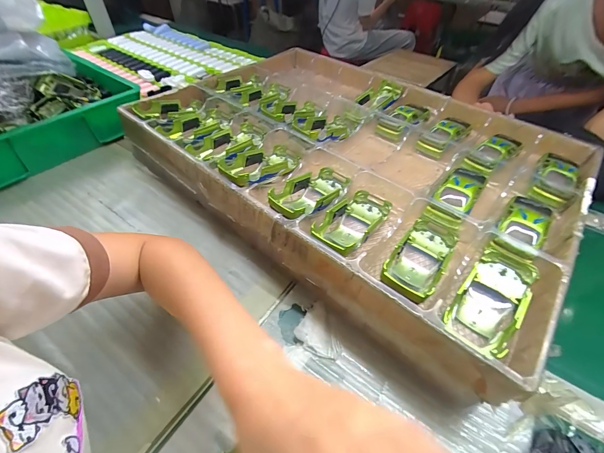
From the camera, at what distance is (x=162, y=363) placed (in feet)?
0.999

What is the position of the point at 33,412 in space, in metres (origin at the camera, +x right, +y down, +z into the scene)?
(-0.169, 0.118, 0.180)

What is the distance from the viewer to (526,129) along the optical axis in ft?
1.631

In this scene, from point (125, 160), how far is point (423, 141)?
1.796 feet

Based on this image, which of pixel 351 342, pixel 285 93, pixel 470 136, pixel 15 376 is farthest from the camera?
pixel 285 93

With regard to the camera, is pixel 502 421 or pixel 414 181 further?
pixel 414 181

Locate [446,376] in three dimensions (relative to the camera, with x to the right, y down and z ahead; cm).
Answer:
(12.8, 13.3, 25.2)

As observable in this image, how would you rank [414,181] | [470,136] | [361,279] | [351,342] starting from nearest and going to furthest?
[361,279] < [351,342] < [414,181] < [470,136]

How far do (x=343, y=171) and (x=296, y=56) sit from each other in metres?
0.435

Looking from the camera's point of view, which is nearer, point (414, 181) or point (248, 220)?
point (248, 220)

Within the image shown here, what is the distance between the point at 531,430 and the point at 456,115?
482mm

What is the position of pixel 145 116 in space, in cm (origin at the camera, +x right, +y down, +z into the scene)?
(-25.7, -18.1, 46.8)

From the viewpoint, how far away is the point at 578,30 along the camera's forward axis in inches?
23.13

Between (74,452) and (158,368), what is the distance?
0.351 ft

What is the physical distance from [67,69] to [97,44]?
397 mm

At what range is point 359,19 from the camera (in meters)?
1.742

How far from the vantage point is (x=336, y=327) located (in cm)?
33.7

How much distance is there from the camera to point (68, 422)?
0.201 meters

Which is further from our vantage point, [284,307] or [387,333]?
[284,307]

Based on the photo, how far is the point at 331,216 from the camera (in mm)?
341

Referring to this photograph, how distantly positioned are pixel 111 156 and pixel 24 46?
10.33 inches

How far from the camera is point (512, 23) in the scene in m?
0.614

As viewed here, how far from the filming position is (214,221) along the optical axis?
0.440 m
